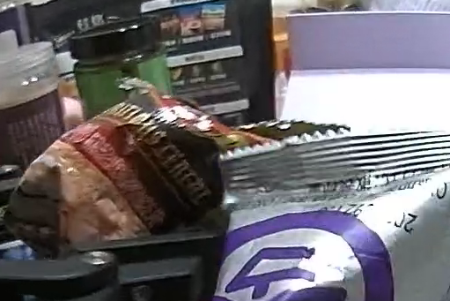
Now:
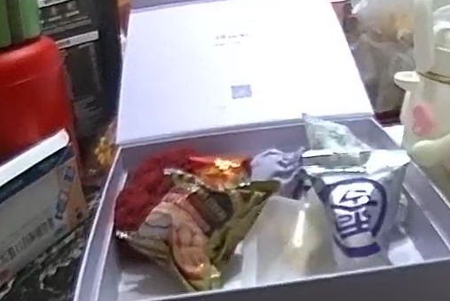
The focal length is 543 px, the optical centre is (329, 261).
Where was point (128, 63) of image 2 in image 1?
hidden
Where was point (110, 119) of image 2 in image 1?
hidden
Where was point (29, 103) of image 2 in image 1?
hidden
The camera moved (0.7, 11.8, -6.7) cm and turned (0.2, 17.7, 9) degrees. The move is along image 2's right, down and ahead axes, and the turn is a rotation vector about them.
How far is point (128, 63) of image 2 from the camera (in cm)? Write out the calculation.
Same point in image 1: hidden, so can't triangulate
Depth by eye ≈ 47.8 cm
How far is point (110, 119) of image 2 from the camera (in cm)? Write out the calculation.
Same point in image 1: hidden, so can't triangulate
Depth by eye ≈ 51.8 cm
